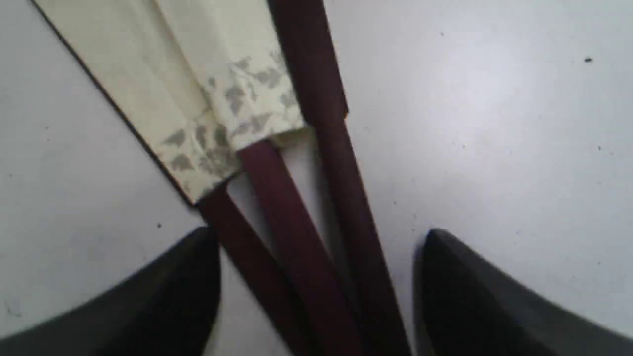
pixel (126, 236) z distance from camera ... 0.149 metres.
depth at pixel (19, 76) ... 0.164 metres.
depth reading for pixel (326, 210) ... 0.137 metres.
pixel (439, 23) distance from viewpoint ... 0.138 metres.
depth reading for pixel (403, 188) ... 0.134 metres.
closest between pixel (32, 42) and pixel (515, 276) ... Pixel (515, 276).
